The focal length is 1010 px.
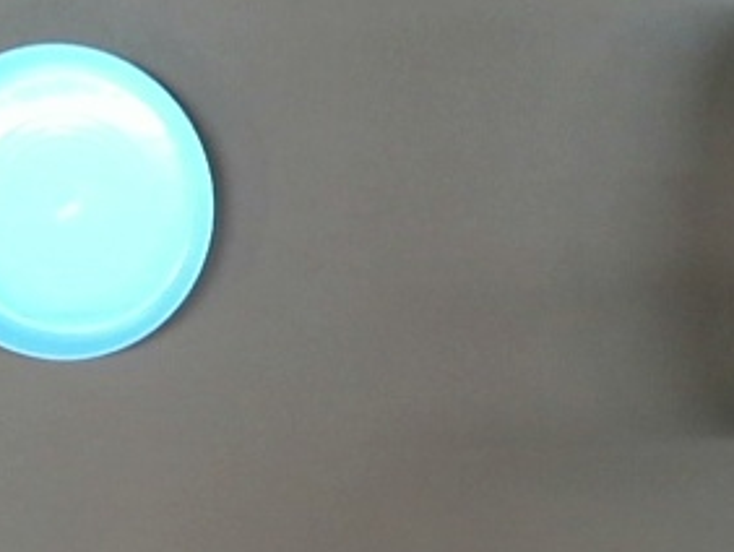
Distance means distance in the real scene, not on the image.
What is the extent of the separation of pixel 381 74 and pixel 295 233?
0.346ft

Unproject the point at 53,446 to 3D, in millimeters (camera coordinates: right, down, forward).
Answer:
(-199, 108, 619)

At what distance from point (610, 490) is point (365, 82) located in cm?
29.4

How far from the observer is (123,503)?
62.5 centimetres

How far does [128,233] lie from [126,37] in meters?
0.11

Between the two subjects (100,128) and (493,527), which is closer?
(100,128)

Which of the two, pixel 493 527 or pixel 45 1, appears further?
pixel 493 527

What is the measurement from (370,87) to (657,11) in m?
0.17

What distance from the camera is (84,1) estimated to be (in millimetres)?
594

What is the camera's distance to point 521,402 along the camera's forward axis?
631 millimetres

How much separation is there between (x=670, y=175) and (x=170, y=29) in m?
0.31

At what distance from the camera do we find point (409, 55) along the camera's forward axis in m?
0.61

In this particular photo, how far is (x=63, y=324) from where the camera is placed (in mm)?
606

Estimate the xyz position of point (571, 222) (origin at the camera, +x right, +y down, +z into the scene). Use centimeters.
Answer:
(12.0, -3.1, 62.1)

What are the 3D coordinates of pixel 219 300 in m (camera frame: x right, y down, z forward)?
(-0.091, 0.016, 0.615)

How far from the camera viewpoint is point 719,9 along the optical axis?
0.61m

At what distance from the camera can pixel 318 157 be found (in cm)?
61.0

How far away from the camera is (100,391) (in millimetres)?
617

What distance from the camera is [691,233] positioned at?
24.59 inches

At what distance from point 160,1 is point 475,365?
287 mm
